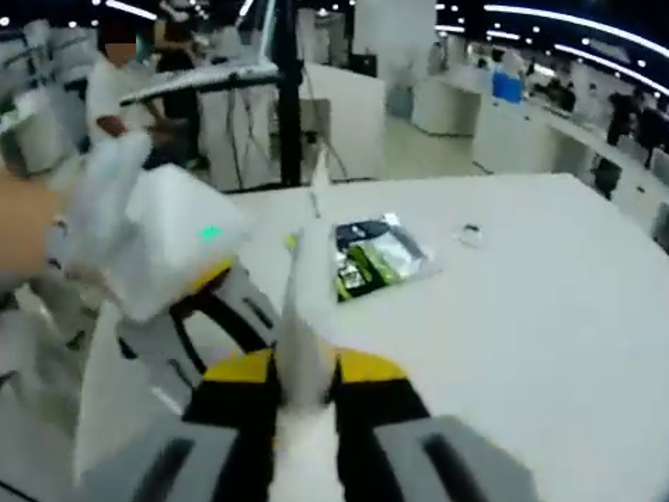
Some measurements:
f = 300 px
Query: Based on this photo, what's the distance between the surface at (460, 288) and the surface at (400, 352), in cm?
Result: 12 centimeters.
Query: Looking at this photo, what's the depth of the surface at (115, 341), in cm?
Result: 21 centimeters.
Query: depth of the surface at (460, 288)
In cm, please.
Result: 32 centimeters.
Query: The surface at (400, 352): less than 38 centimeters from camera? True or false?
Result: True.
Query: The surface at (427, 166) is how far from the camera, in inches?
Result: 100 inches.
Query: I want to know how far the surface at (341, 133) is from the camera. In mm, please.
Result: 1887 millimeters.
